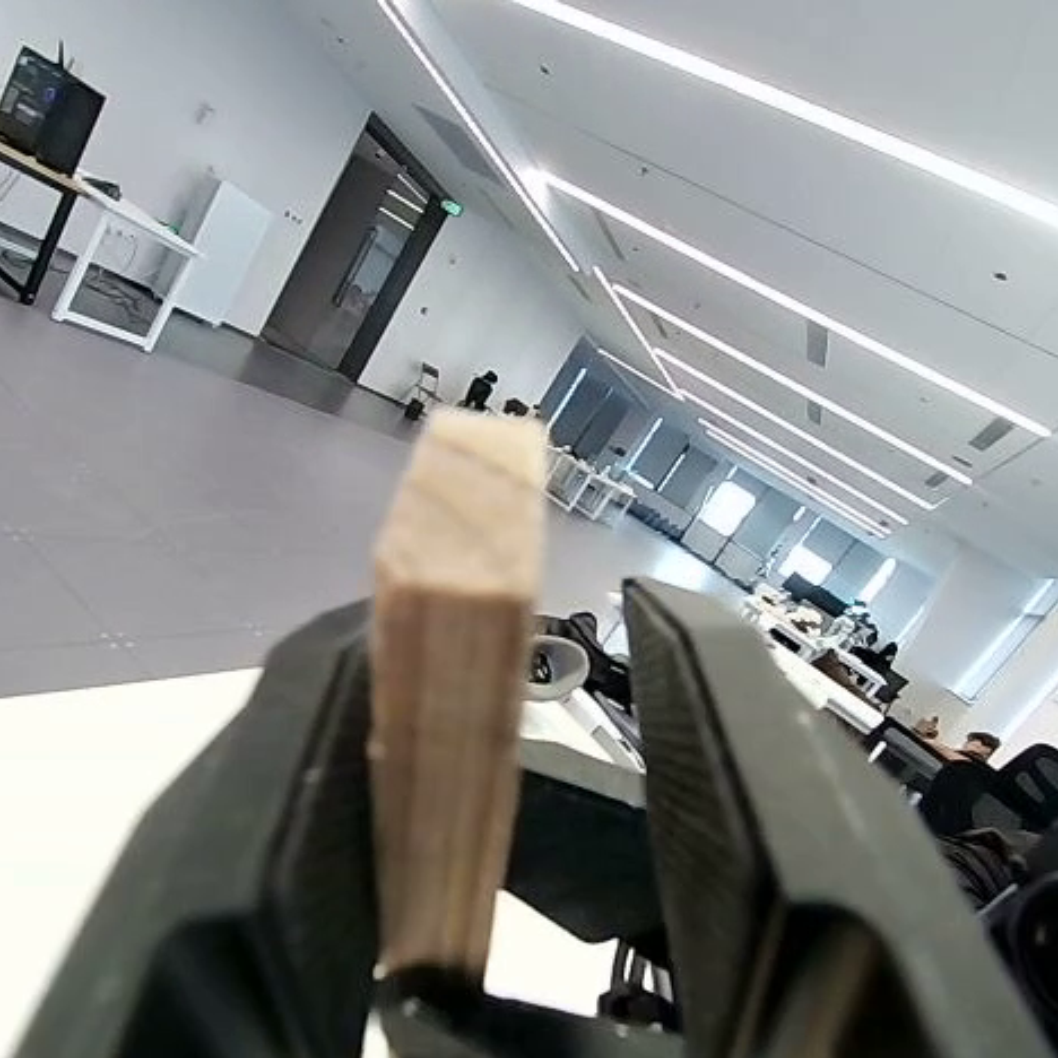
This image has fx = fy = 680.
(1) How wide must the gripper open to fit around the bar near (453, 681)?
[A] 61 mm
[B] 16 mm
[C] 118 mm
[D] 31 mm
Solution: [B] 16 mm
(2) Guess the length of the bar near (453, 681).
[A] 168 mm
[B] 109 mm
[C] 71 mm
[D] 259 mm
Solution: [C] 71 mm
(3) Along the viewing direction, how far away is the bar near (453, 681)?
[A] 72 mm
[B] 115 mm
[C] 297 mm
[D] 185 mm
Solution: [A] 72 mm
